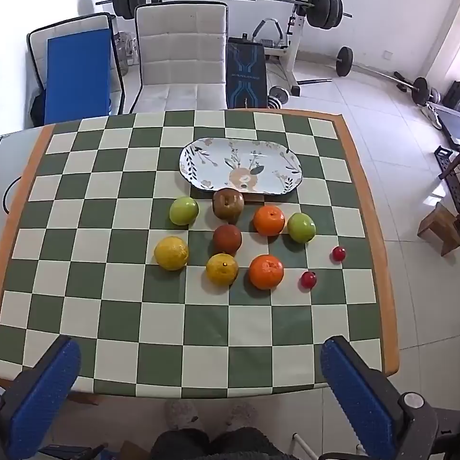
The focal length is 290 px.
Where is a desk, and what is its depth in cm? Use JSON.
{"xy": [364, 310], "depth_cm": 52.7}
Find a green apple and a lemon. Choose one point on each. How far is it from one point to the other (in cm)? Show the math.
Green apple: pixel (183, 210), depth ≈ 56.3 cm
Lemon: pixel (170, 253), depth ≈ 53.2 cm
Difference in the image plane ≈ 8.7 cm
Depth difference = 56.3 - 53.2 = 3.1 cm
Straight-line distance = √(difference in the image plane² + depth difference²) = √(8.7² + 3.1²) = 9.2 cm
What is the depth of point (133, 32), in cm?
183.1
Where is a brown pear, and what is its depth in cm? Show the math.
Pixel: (229, 204)
Edge pixels: (212, 201), (243, 209)
Span in the image = √((243 - 212)² + (209 - 201)²) = 32 px
Physical span ≈ 6.1 cm
Distance from the camera = focal length · physical span / span in the image = 290 · 6.1 / 32 = 55.3 cm
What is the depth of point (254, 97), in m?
1.61
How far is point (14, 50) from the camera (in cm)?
84.5
